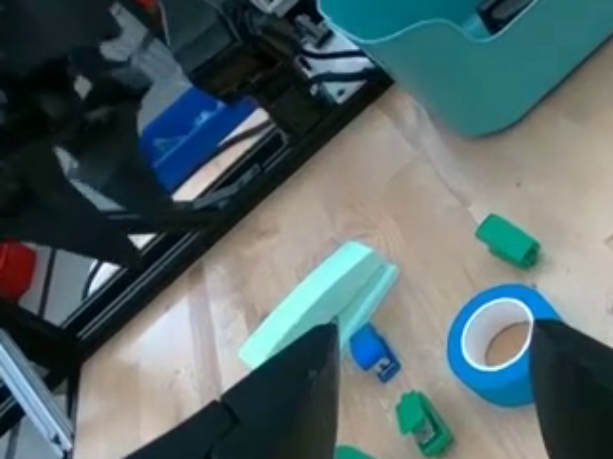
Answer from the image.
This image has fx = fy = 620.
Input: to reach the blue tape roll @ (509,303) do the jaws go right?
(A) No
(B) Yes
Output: (B) Yes
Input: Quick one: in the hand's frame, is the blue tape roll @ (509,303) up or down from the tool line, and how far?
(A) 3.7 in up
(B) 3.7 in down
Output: (B) 3.7 in down
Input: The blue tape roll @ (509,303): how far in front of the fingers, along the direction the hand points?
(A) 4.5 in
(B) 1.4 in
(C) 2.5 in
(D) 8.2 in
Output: (D) 8.2 in
